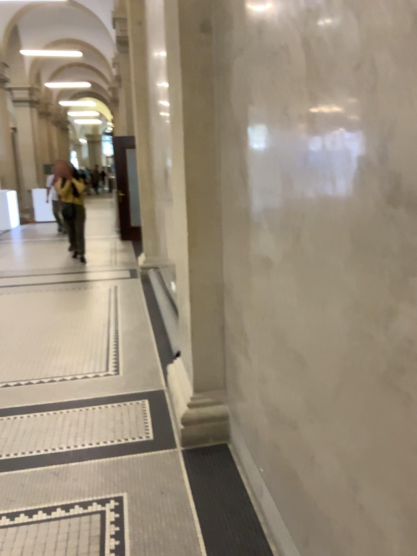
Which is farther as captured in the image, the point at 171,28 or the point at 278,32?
the point at 171,28

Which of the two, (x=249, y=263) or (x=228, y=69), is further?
(x=228, y=69)

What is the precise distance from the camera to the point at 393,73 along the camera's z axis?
872 millimetres

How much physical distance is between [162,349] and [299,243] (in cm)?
280

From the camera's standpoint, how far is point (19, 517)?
6.85ft

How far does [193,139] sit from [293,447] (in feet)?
4.98

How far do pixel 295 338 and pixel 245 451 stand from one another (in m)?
0.98

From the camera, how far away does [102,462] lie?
2469 mm

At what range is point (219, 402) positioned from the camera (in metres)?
2.67

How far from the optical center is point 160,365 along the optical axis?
3691 millimetres

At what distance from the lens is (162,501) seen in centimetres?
216

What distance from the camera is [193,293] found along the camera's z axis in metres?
2.50

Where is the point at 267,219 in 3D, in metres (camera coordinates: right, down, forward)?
(0.21, -0.20, 1.67)

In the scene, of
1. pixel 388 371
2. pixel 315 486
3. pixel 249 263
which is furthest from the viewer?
pixel 249 263

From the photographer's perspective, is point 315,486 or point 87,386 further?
point 87,386

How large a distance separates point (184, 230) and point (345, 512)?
154cm

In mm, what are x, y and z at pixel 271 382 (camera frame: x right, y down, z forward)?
(234, 398, 1755)

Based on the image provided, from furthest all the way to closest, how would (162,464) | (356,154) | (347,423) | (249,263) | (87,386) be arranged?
(87,386) > (162,464) > (249,263) > (347,423) > (356,154)

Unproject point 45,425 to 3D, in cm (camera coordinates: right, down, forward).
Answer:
(-100, 91, 284)

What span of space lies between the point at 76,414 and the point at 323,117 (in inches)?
97.1

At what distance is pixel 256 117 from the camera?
171 centimetres

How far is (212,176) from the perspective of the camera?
241 cm

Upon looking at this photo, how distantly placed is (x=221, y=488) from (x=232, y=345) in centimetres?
68
